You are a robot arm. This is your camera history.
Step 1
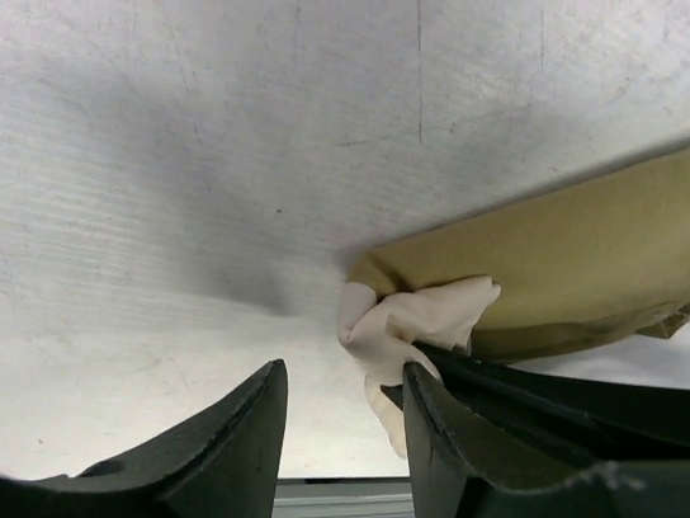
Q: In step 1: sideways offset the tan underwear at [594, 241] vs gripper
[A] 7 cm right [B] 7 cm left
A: [A] 7 cm right
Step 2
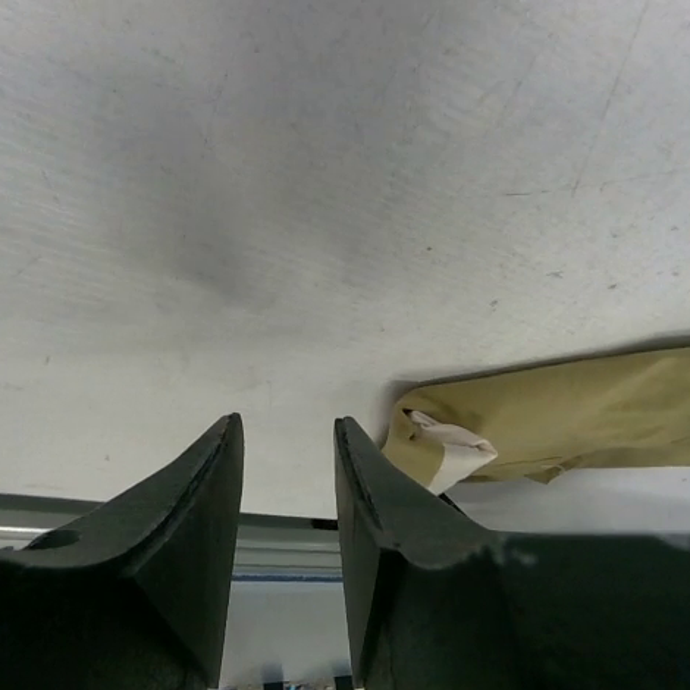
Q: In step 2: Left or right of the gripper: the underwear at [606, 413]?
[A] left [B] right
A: [B] right
